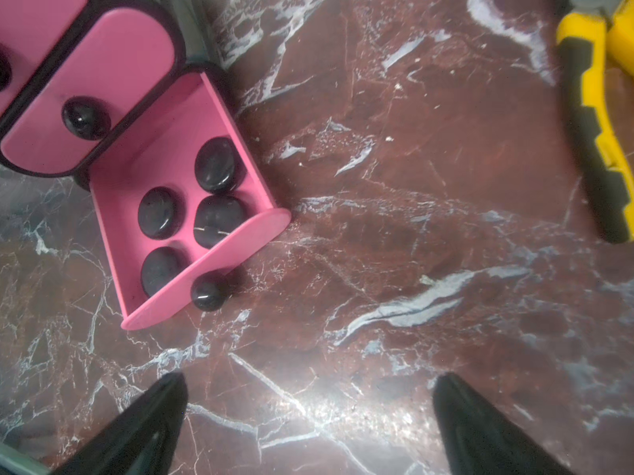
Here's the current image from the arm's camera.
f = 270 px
the pliers lateral side:
Right
depth at the pliers:
14.7 centimeters
